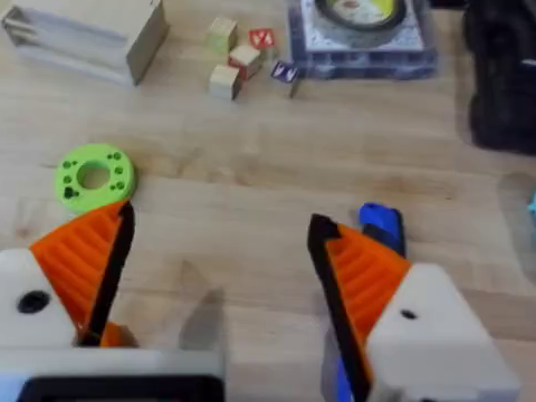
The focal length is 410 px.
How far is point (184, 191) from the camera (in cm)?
46.9
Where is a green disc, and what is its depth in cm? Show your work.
Pixel: (96, 160)
Opposite edges: (56, 189), (131, 162)
Apparent span = sqrt((131 - 56)^2 + (189 - 162)^2) = 80 px
Real span ≈ 8.6 cm
Distance = focal length * real span / apparent span = 410 * 8.6 / 80 = 44.1 cm
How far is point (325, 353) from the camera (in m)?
0.395
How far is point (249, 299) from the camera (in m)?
0.417
